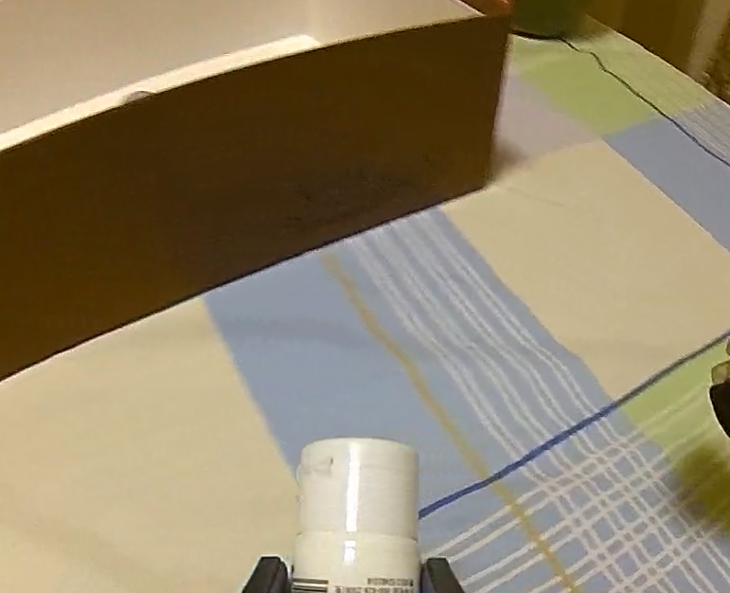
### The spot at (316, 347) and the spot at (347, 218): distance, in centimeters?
Approximately 8.0 cm.

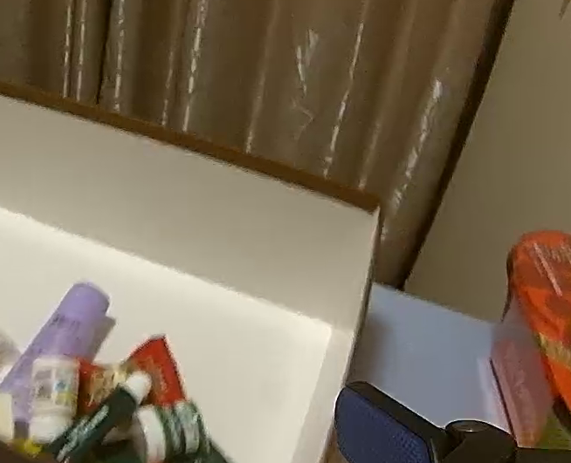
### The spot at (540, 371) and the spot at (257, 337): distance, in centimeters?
Approximately 19.2 cm.

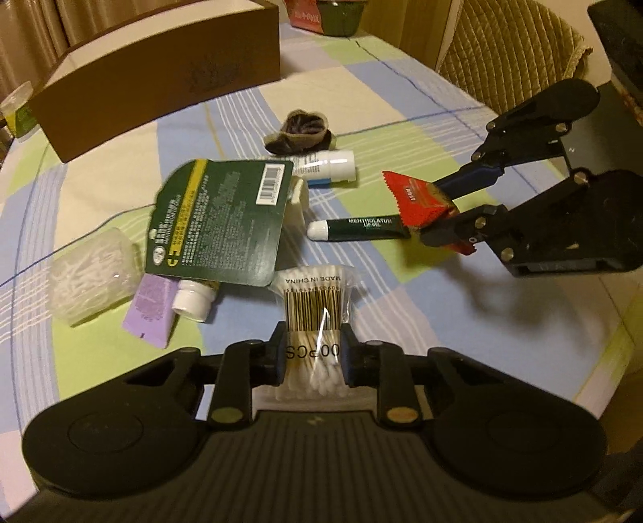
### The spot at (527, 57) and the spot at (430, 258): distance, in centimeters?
Approximately 74.3 cm.

